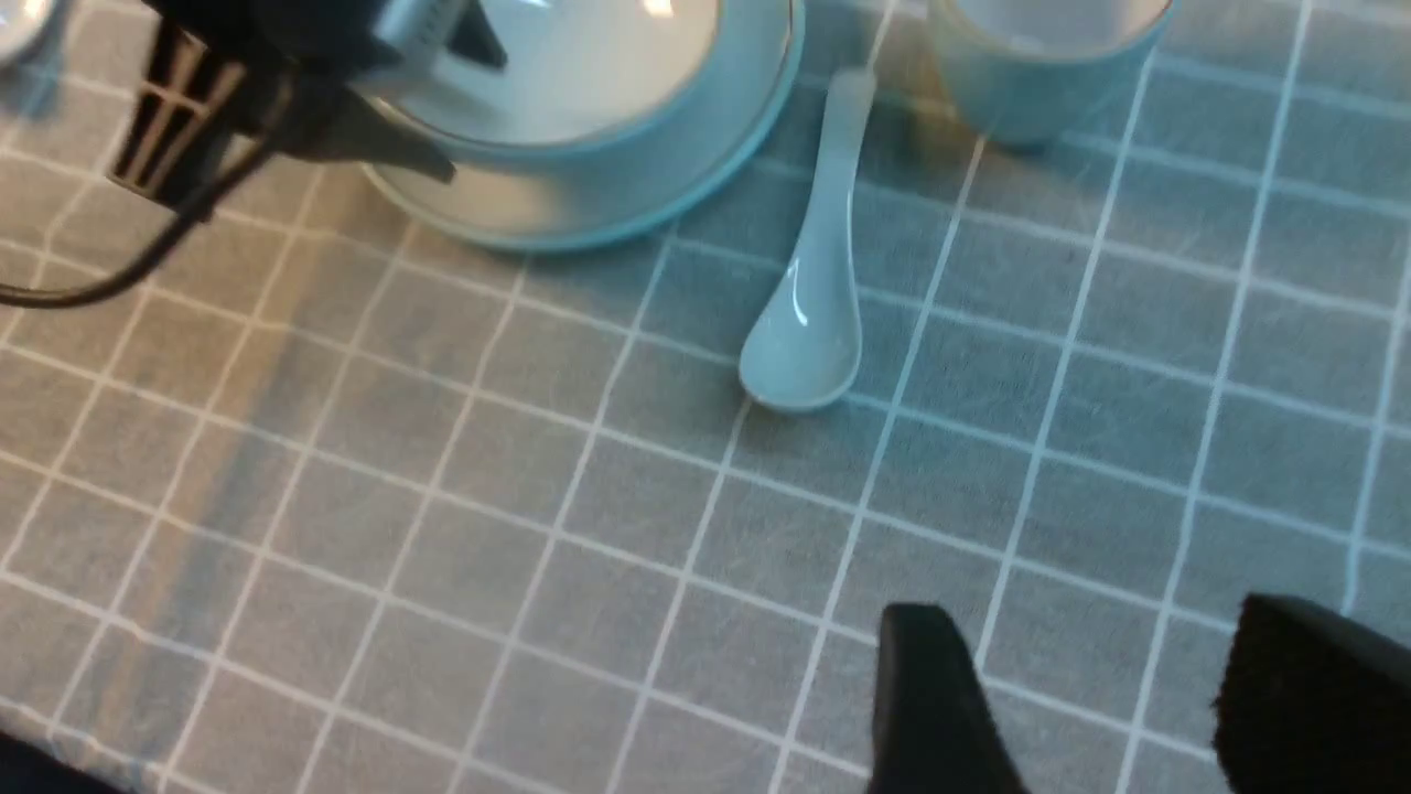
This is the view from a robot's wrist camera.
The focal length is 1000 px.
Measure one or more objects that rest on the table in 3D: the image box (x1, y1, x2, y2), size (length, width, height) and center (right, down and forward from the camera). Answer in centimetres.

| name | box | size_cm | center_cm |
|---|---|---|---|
| light blue spoon | [740, 69, 876, 412] | [13.2, 3.6, 2.2] | [4.6, -5.4, 35.0] |

